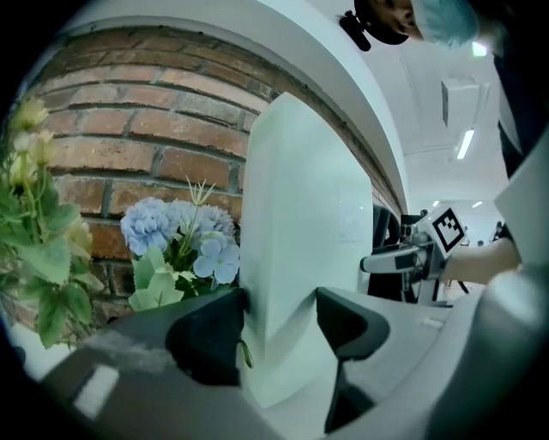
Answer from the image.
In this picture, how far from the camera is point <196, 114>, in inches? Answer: 6
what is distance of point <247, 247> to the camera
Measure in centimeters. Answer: 8
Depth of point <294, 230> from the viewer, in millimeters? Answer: 75
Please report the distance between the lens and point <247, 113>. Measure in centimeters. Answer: 20
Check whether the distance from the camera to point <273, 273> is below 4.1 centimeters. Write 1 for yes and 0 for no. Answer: 0
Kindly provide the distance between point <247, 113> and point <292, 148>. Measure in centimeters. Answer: 22
